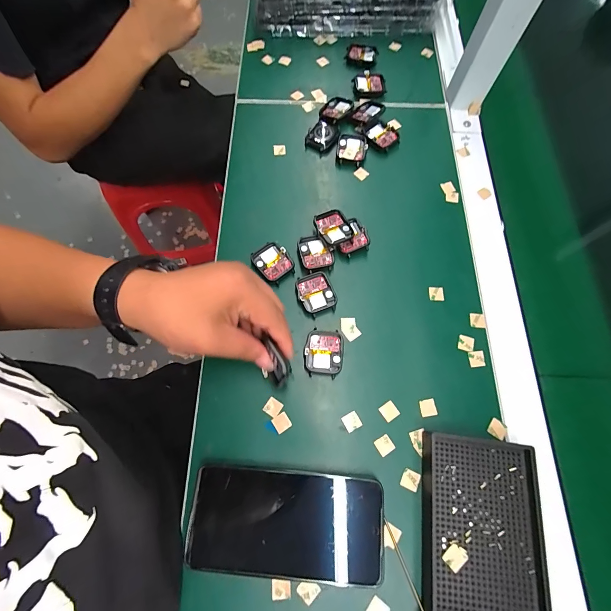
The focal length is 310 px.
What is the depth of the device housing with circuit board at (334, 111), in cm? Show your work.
Edge pixels: (320, 110), (352, 110)
Physical size ≈ 4.5 cm
Size in pixels = 352 - 320 = 32 px
Depth = focal length · physical size / size in pixels = 310 · 4.5 / 32 = 43.6 cm
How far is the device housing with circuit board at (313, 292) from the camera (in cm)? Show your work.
Edge pixels: (306, 275), (323, 311)
Physical size ≈ 4.4 cm
Size in pixels = √((323 - 306)² + (311 - 275)²) = 40 px
Depth = focal length · physical size / size in pixels = 310 · 4.4 / 40 = 34.1 cm
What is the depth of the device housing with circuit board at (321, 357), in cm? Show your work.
Edge pixels: (332, 331), (332, 378)
Physical size ≈ 4.8 cm
Size in pixels = 378 - 331 = 47 px
Depth = focal length · physical size / size in pixels = 310 · 4.8 / 47 = 31.7 cm
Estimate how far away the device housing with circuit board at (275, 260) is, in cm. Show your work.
Edge pixels: (262, 247), (283, 277)
Physical size ≈ 4.2 cm
Size in pixels = √((283 - 262)² + (277 - 247)²) = 37 px
Depth = focal length · physical size / size in pixels = 310 · 4.2 / 37 = 35.2 cm
